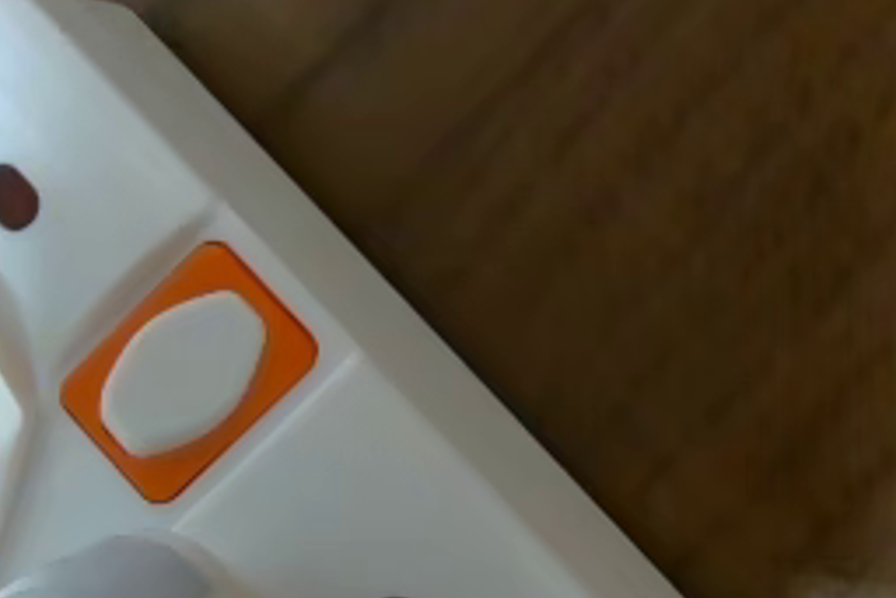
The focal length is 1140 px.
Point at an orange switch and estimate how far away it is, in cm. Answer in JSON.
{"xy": [208, 354], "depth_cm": 10.2}
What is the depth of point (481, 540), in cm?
10.0
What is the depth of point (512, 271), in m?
0.115
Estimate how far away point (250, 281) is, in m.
0.102
